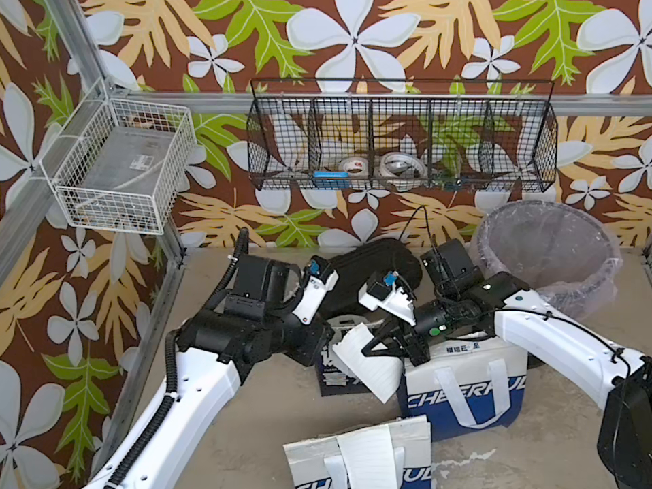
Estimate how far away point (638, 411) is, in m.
0.51
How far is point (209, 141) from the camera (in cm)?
103.2
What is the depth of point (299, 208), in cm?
118.0
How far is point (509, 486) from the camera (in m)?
0.88
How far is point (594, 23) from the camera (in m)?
0.85
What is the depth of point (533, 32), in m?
0.87
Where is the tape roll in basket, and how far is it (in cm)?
(403, 169), 99.4 cm
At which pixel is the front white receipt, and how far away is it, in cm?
(368, 455), 67.8 cm
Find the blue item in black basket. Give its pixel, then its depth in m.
(323, 178), 0.915 m
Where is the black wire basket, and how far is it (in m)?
(350, 135), 0.995 m
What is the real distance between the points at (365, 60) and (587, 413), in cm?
78.3
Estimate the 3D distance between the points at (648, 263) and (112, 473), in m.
1.24
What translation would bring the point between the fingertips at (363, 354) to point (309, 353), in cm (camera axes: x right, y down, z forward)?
-7.0, -1.2, -10.4
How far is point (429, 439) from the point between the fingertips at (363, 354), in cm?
18.6
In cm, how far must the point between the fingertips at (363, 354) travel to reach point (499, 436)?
31.9
